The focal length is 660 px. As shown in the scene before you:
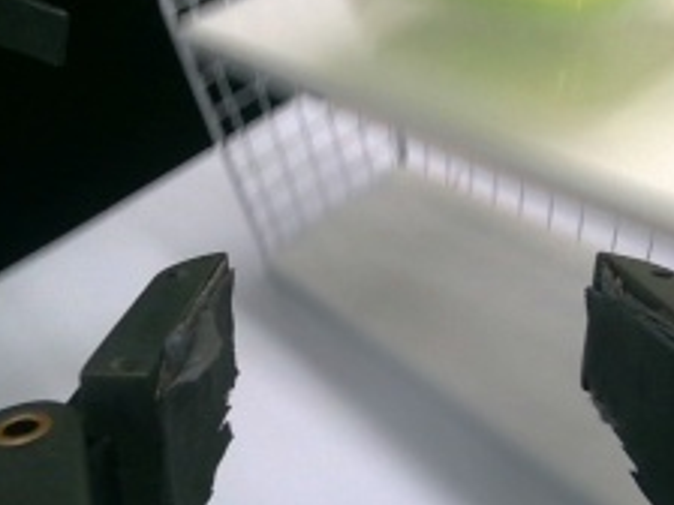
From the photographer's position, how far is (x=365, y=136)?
609 millimetres

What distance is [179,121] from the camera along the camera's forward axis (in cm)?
127.9

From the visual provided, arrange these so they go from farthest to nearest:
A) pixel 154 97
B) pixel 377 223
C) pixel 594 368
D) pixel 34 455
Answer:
pixel 154 97 → pixel 377 223 → pixel 594 368 → pixel 34 455

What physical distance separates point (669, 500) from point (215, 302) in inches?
2.51

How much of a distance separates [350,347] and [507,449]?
12.7 cm

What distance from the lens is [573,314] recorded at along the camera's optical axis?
401 mm

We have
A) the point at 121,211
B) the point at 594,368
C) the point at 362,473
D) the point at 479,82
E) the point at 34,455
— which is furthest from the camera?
the point at 121,211

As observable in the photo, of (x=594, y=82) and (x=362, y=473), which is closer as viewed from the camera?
(x=594, y=82)

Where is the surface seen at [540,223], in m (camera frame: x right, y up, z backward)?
(0.147, 0.021, -0.468)

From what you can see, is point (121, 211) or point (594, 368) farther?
point (121, 211)

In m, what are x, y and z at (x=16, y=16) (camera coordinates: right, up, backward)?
(-0.147, 0.109, -0.306)

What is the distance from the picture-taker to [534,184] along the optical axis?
226mm

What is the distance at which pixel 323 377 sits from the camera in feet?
1.411

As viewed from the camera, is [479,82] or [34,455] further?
[479,82]

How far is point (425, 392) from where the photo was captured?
0.402 m

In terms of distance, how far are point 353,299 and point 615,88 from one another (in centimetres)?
25.3

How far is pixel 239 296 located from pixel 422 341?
16.1cm

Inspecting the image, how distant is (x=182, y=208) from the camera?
24.25 inches

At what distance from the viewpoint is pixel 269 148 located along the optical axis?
65.5 centimetres

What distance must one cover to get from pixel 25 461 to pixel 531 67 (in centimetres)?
24.8

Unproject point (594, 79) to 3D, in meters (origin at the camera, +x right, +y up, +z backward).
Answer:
(0.097, 0.065, -0.244)

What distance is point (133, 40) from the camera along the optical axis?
3.799ft

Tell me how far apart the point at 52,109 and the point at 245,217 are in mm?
726
